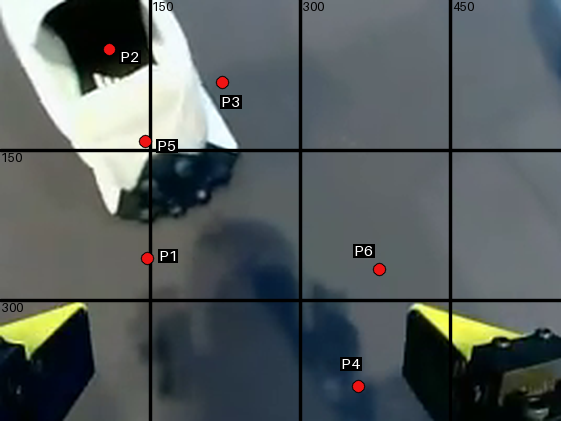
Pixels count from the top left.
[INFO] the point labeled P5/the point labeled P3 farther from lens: The point labeled P3
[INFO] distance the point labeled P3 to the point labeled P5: 12.6 centimetres
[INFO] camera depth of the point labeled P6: 28.4 centimetres
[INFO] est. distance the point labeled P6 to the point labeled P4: 7.8 centimetres
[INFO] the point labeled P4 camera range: 26.8 centimetres
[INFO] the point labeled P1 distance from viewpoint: 27.6 centimetres
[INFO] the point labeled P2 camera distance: 26.3 centimetres
